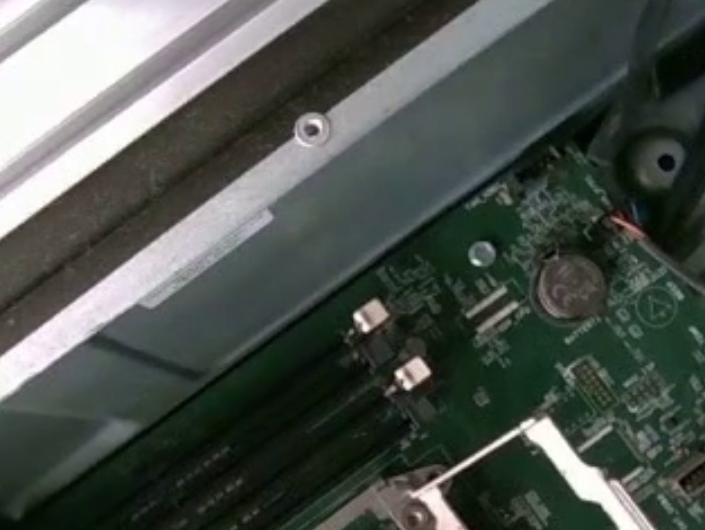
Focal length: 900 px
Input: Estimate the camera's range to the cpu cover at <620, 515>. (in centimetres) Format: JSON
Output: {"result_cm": 20.5}
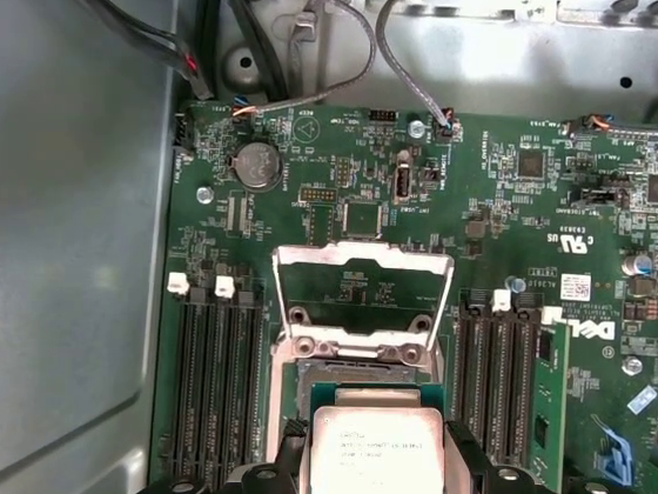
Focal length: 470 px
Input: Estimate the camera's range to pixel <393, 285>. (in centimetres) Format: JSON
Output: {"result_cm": 20.7}
